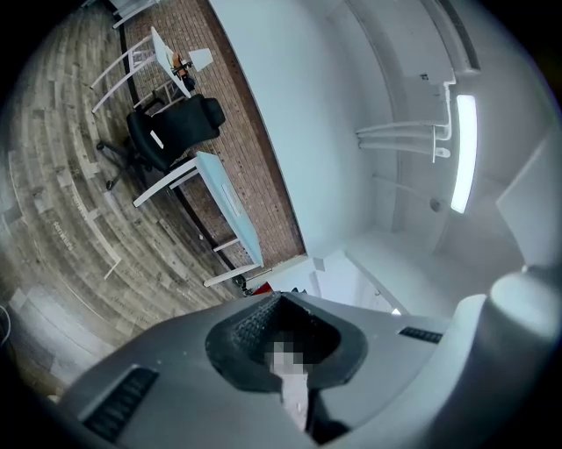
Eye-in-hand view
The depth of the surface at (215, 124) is 4.0 ft.
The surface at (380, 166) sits 6.7 ft from the camera.
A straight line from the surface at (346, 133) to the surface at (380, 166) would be 3.1 ft long.
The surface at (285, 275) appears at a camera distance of 8.8 ft.
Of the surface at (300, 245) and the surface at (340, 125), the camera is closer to the surface at (340, 125).
